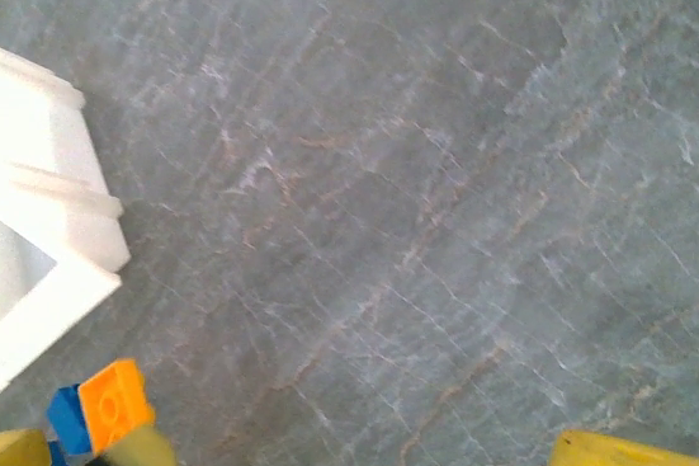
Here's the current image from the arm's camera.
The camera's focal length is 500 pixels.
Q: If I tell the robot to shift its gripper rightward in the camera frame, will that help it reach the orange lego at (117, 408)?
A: No.
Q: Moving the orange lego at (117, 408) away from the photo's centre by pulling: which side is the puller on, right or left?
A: Left.
